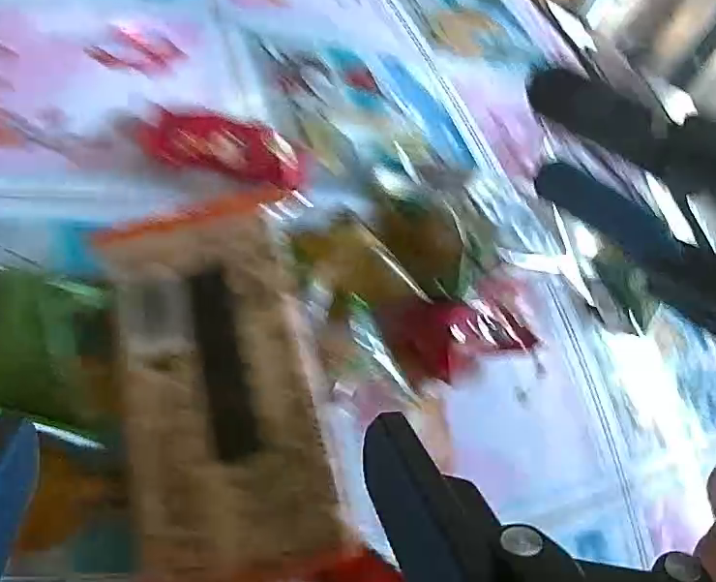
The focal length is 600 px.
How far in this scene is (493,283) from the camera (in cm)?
28.3

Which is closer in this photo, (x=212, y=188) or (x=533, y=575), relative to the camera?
(x=533, y=575)

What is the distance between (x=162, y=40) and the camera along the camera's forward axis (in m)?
0.274

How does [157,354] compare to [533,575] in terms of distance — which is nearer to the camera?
[533,575]

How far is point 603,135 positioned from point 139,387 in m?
0.142

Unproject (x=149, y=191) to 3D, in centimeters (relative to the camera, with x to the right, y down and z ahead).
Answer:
(-8.0, -3.9, 21.8)

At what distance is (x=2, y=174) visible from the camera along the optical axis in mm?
190

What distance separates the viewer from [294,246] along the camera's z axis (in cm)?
20.3

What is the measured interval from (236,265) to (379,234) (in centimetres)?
7.6

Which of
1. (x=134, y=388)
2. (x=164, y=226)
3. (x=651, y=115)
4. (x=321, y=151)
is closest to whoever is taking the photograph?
(x=651, y=115)

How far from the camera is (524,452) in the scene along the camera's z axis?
0.777 ft

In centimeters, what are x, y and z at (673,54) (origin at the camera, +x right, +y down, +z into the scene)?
(161.9, -107.9, 246.0)

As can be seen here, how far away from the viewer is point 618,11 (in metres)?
2.229

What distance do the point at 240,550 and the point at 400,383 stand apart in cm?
9.6

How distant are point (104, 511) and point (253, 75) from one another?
0.735 ft

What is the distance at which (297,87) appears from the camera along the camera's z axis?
11.79 inches

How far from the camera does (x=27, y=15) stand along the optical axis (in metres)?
0.244

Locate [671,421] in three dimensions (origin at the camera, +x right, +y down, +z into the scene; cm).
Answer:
(18.2, 7.3, 29.9)

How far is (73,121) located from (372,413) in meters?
0.168

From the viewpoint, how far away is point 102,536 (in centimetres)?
14.6

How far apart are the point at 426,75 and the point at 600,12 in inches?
89.87

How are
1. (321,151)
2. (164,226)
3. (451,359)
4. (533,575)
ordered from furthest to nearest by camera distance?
(321,151), (451,359), (164,226), (533,575)

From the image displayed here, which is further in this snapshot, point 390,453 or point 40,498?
point 40,498
